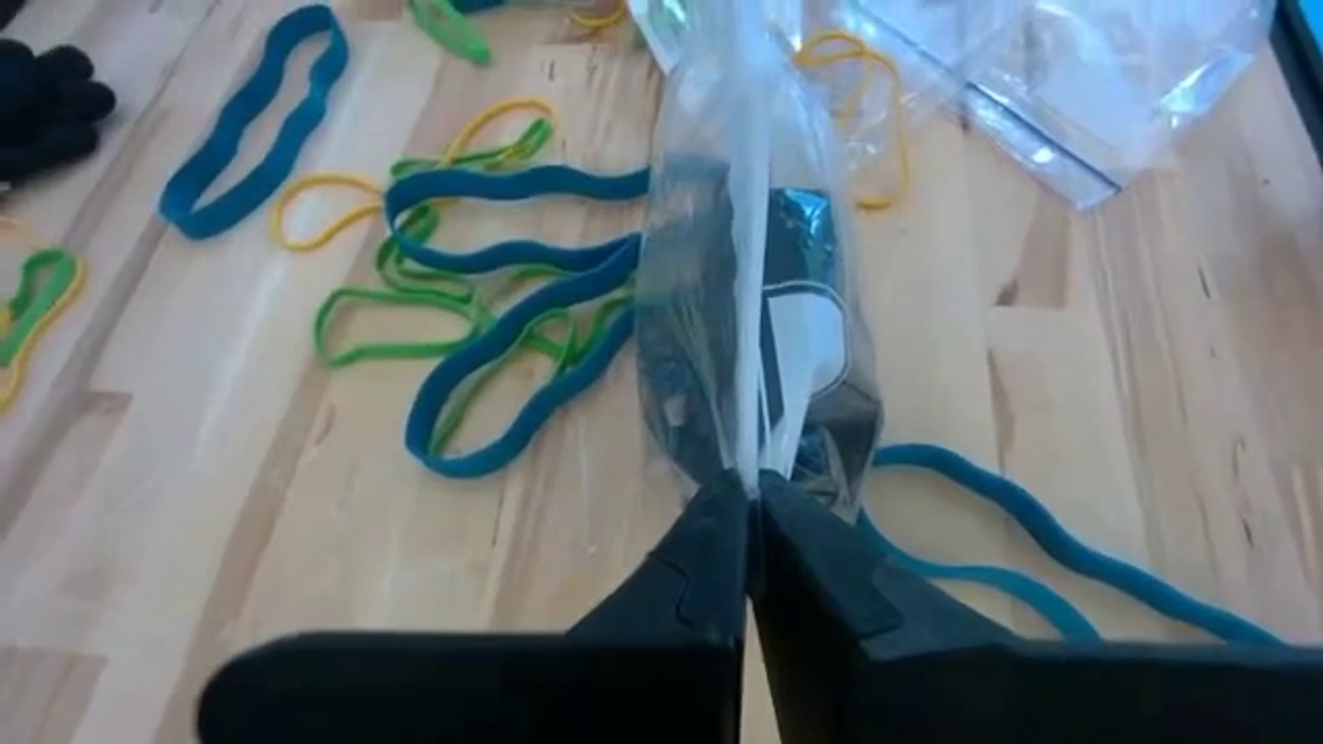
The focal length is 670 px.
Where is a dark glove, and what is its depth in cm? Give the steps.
Position in the image: (56, 102)
Edge pixels: (57, 48), (57, 164)
Size in pixels = 164 - 48 = 116 px
Actual size ≈ 6.5 cm
Distance from the camera = focal length × actual size / size in pixels = 670 × 6.5 / 116 = 37.5 cm
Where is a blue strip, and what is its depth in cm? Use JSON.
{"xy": [203, 220], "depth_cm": 31.9}
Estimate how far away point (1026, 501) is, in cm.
22.3
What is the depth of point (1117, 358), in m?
0.25
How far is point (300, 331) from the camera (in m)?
0.29
